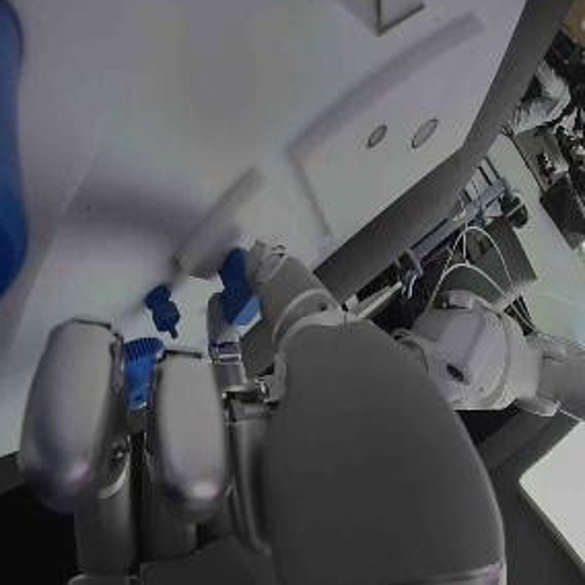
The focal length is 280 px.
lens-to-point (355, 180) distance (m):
0.166
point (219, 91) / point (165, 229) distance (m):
0.050
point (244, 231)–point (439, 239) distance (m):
1.339
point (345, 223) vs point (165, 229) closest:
point (165, 229)
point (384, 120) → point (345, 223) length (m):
0.095
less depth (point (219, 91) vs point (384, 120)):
point (219, 91)
